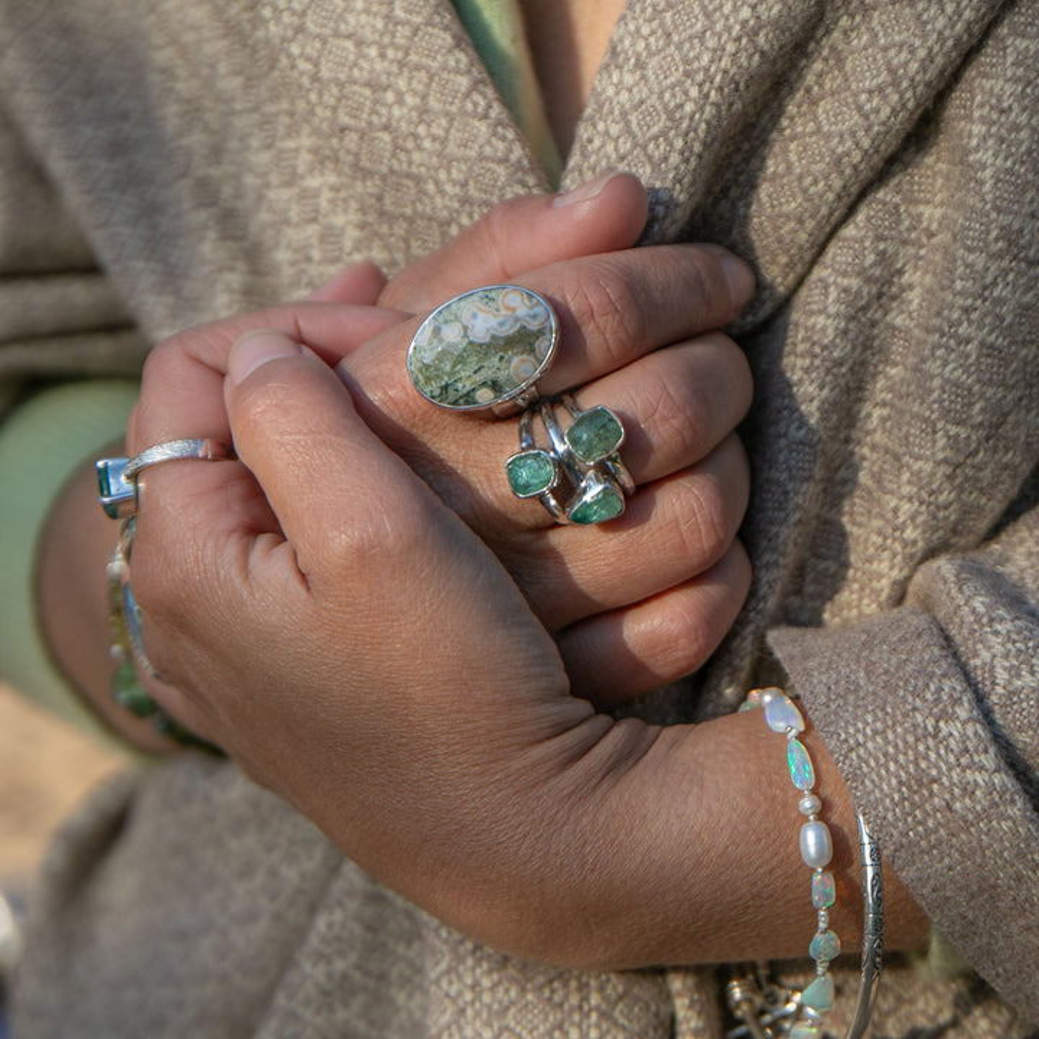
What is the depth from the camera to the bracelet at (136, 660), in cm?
60.7
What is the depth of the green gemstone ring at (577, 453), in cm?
49.6
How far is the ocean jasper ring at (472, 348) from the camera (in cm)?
49.4
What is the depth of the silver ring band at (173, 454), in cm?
52.5
